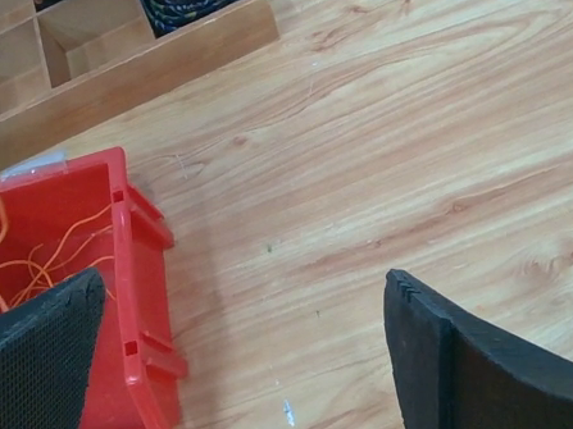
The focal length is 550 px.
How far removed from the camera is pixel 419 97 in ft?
1.276

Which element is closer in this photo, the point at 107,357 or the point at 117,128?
the point at 107,357

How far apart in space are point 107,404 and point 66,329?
9.99 inches

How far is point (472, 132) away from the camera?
370 millimetres

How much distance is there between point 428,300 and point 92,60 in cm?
42.4

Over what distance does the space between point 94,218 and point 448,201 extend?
23.3cm

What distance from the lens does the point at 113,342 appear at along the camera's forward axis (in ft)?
1.179

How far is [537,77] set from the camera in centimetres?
37.7

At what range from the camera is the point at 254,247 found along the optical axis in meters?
0.369

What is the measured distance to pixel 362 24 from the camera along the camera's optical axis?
424mm

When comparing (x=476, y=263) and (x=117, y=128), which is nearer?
(x=476, y=263)

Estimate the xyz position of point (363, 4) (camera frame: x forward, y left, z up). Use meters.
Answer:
(0.432, -0.060, 0.165)

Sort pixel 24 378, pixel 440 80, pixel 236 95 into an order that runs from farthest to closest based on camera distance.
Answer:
pixel 236 95 > pixel 440 80 > pixel 24 378

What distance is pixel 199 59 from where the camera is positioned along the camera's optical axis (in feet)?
1.381

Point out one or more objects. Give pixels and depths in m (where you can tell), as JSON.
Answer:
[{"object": "red bin", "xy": [139, 242], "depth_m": 0.326}, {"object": "strand", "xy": [7, 223]}]

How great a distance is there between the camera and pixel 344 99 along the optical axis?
1.315 ft

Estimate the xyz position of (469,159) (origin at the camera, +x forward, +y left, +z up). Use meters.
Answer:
(0.363, -0.119, 0.036)

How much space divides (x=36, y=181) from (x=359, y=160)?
0.209 m
